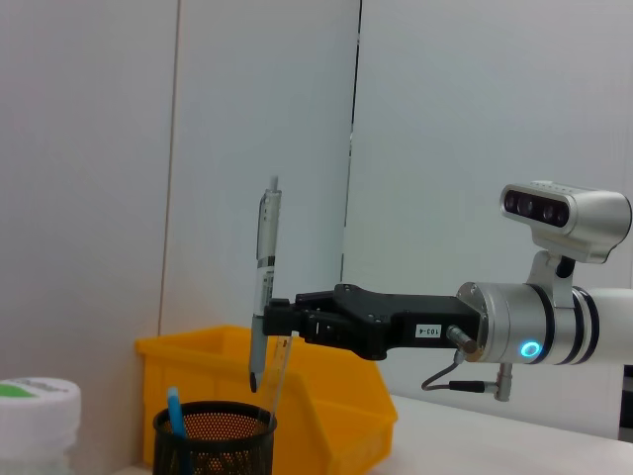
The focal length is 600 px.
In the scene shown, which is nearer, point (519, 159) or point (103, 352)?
point (103, 352)

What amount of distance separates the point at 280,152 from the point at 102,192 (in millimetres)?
298

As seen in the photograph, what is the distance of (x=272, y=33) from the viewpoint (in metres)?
0.739

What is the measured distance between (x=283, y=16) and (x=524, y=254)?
1.473ft

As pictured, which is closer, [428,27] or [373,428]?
[373,428]

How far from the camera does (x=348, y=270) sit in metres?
0.952

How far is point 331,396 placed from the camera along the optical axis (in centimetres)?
60.7

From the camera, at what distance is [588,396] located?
0.788 m

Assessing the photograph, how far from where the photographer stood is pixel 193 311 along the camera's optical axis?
64.1 centimetres

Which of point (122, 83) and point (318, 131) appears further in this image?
point (318, 131)

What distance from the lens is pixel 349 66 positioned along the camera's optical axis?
36.69 inches

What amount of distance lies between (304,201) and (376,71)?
0.825 feet

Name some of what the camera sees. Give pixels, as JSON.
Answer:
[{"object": "clear ruler", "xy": [278, 371]}, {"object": "pen", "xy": [262, 282]}]

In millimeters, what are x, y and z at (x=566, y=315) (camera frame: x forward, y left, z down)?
(436, -184, 54)

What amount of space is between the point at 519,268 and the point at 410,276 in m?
0.155

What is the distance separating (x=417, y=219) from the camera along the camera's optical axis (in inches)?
35.40

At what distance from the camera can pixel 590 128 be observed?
0.790 metres

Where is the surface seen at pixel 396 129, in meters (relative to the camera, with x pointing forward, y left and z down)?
(0.915, -0.131, -0.168)
